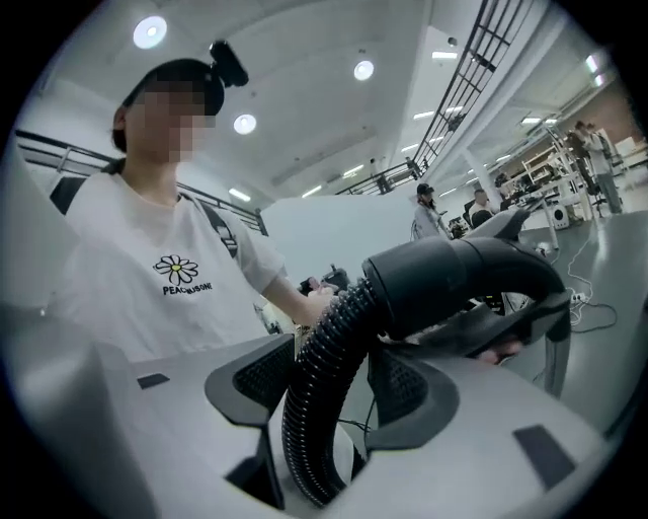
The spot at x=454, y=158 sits 3.02 m from the camera.
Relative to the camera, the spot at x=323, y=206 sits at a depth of 3.98 m.
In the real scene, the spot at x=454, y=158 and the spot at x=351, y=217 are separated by 3.41 m, point to point.
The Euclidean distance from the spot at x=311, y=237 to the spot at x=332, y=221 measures 0.70 m.
